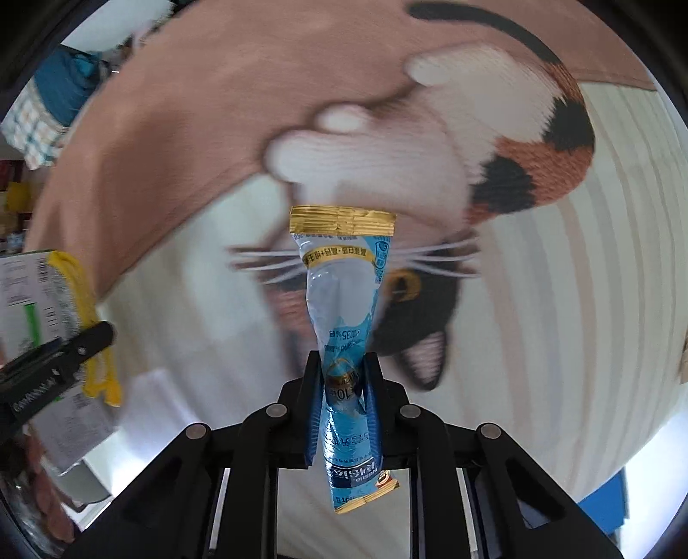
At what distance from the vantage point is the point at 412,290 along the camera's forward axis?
0.15 metres

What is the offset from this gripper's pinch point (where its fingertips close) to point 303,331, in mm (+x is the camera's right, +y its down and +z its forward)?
(-25, -12, 32)

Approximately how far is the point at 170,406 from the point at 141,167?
215 mm

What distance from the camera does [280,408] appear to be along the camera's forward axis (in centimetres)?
7.7

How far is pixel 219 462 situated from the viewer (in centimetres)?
6.0

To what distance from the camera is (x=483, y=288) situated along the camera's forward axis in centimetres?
14.0

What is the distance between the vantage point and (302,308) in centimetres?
15.9

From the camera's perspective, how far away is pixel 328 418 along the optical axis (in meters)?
0.11

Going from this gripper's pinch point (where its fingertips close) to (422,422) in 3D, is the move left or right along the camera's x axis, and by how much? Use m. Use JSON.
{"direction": "right", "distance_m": 0.023}

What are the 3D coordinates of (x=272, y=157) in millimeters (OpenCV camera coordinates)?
(-42, -81, 143)

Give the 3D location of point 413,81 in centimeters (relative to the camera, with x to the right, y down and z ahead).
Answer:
(4.4, -13.0, 12.3)

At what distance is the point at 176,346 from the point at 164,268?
62 mm

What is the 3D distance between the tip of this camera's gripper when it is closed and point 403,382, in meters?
0.05

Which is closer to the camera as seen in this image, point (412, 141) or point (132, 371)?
point (412, 141)

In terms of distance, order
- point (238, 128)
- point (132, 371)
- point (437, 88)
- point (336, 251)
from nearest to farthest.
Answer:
1. point (336, 251)
2. point (437, 88)
3. point (238, 128)
4. point (132, 371)

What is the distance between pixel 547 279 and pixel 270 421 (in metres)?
0.17

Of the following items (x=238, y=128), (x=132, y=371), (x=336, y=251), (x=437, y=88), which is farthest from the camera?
(x=132, y=371)

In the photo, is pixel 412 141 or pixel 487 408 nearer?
pixel 412 141

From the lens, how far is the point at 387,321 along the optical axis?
0.504ft

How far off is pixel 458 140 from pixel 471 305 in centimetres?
9.9

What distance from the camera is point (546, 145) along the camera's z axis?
4.61 inches

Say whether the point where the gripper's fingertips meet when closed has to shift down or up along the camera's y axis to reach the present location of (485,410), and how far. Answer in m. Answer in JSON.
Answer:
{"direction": "down", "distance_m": 0.047}

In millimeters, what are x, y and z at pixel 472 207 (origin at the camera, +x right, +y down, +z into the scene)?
(74, -48, 134)

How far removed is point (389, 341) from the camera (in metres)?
0.16

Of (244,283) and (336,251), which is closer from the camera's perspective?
(336,251)

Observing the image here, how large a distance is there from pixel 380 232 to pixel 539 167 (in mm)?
126

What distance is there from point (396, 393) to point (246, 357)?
0.382ft
